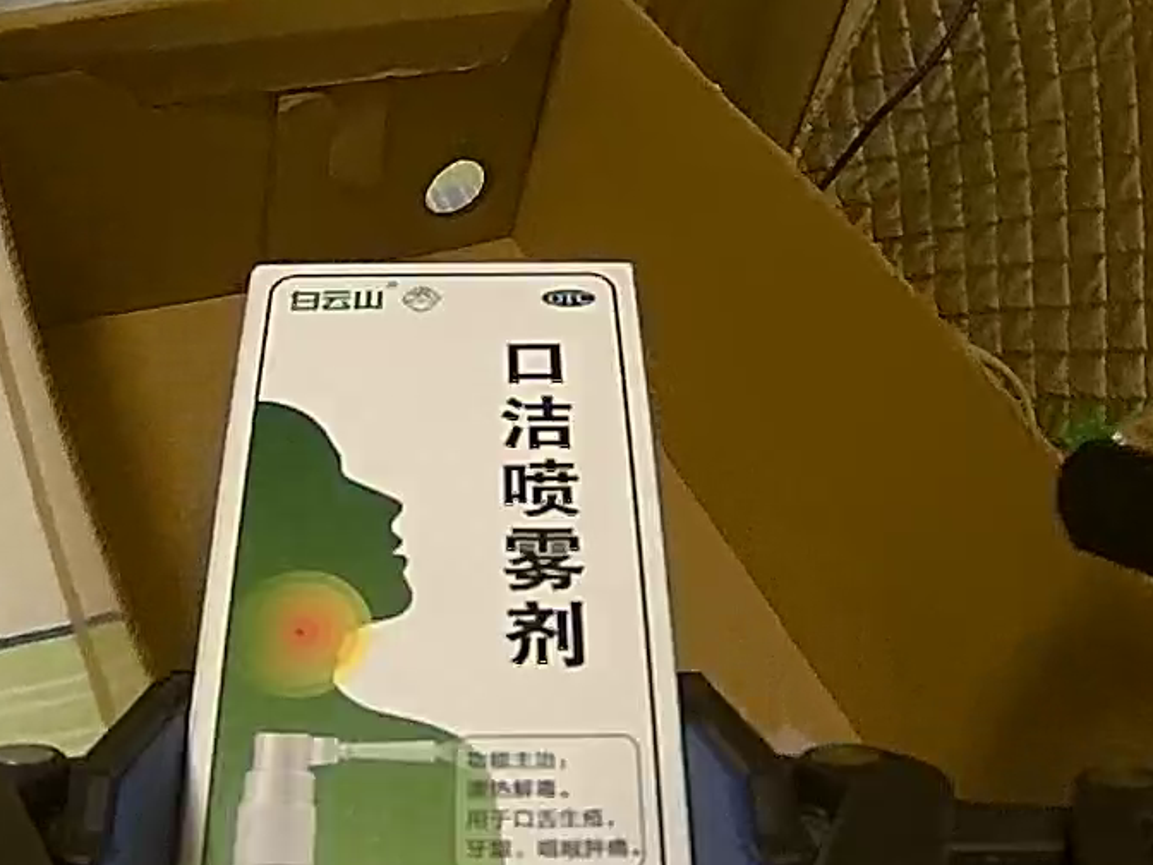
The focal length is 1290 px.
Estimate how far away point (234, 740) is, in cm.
13.3
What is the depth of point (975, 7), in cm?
76.6
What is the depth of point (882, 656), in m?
0.356
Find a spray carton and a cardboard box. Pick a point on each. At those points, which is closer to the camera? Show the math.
Spray carton: at (448, 654), depth ≈ 13.9 cm
Cardboard box: at (817, 260), depth ≈ 34.7 cm
Compare the depths: 13.9 < 34.7
Closer to the camera: spray carton
